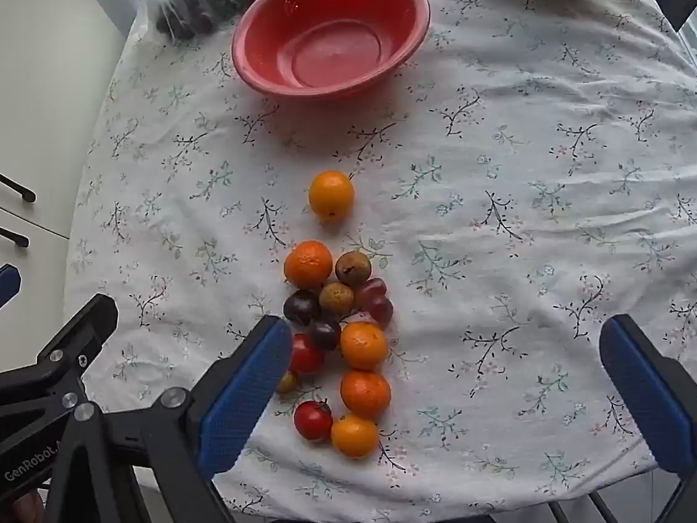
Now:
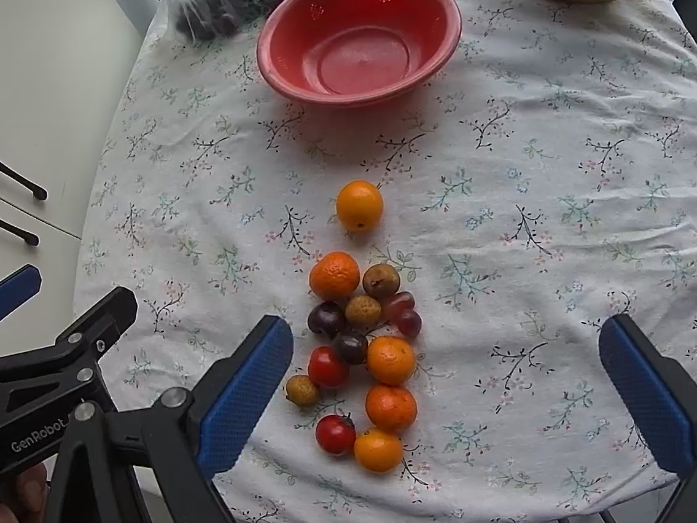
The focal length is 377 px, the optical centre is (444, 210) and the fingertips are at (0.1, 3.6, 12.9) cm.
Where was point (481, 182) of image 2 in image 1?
[451, 169]
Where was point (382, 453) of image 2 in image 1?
[358, 438]
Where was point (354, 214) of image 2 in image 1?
[326, 204]
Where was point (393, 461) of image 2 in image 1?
[370, 446]
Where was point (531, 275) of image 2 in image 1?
[501, 259]
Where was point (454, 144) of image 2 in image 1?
[424, 132]
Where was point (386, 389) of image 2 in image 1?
[360, 374]
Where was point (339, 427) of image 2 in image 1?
[316, 412]
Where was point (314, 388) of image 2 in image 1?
[291, 375]
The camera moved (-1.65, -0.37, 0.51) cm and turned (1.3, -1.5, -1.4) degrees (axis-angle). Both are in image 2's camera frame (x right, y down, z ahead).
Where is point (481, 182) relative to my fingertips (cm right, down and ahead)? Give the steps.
Same point in image 1: (451, 169)
Lens distortion: small
Corrected for the turn = (451, 169) rotated by (-1.3, 1.5, 1.4) degrees = (462, 178)
Parallax in x = 462 - 481 = -19 px
Pixels from centre = 462 - 444 = 18 px
Depth = (focal length * move right - pixels from centre * move ahead) / parallax = (377 * (-1.65) - 18 * 0.51) / (-19) = (-622.05 - 9.18) / (-19) = -631.23 / (-19) = 33.2 cm
Right of the camera = (x - centre x) * depth / focal length = (481 - 444) * 33.2 / 377 = 3.3 cm
Down from the camera = (y - centre y) * depth / focal length = (182 - 210) * 33.2 / 377 = -2.5 cm
From the fingertips = (right, down, depth) - fingertips = (3.3, -2.5, 33.2) - (0.1, 3.6, 12.9) = (3.2, -6.1, 20.3) cm
Between the fingers? no
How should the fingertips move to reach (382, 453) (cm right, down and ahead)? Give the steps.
Same point in image 1: (358, 438)
Lens distortion: too large to triangulate
Estimated depth ~ 22.5 cm
Right of the camera ~ -4.5 cm
Down from the camera ~ 17.2 cm
From the fingertips = (right, down, depth) - fingertips = (-4.5, 17.2, 22.5) - (0.1, 3.6, 12.9) = (-4.6, 13.6, 9.6) cm
Between the fingers? no
